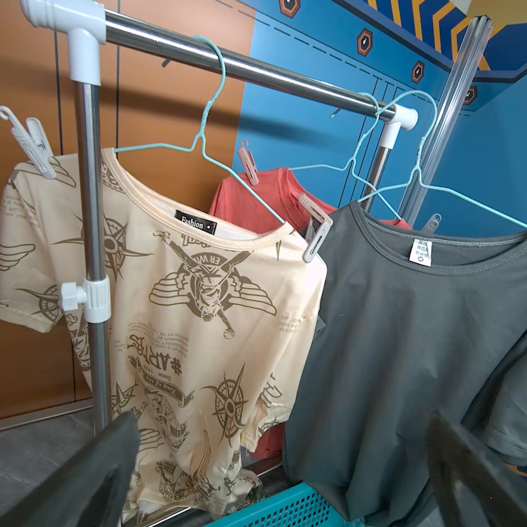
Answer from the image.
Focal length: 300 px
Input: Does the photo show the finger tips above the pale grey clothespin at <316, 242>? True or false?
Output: False
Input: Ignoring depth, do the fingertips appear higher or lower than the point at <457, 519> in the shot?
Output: Higher
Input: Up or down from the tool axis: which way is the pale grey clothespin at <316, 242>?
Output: Down
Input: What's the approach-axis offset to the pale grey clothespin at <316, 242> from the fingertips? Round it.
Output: 0.27m
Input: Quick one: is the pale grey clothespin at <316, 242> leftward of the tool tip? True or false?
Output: False
